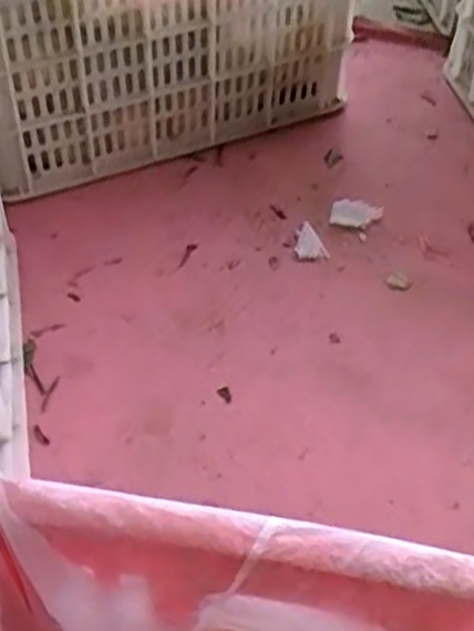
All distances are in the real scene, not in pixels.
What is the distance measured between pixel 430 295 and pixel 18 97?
1.623ft

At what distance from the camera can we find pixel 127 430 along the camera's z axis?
0.777 m

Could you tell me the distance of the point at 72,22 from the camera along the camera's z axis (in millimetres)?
904

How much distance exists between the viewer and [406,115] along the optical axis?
1.132 meters

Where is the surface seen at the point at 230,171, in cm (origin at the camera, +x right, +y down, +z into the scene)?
(-0.8, -18.1, 105.9)

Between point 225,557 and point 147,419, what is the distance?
1.382 feet

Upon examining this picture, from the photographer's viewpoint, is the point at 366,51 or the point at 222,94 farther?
the point at 366,51

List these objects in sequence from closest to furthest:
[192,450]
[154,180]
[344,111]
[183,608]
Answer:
[183,608] < [192,450] < [154,180] < [344,111]

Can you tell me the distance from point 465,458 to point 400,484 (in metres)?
0.066

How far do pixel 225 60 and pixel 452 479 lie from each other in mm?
563

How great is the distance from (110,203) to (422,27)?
0.610 metres

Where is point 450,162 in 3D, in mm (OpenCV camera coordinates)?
(261, -189, 1060)

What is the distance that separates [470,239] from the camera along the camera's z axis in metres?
0.962

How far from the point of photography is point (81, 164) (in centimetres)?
101.7

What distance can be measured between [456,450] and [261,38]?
54.7 centimetres

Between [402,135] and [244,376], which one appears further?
[402,135]

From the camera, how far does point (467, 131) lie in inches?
44.00

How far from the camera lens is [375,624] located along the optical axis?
0.380m

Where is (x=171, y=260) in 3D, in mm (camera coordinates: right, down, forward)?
(-73, -61, 933)

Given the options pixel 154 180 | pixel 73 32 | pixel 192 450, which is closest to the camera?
pixel 192 450

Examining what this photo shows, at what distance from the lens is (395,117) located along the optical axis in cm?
112.5

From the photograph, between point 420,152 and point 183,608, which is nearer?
point 183,608

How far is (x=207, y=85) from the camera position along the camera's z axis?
103.1cm
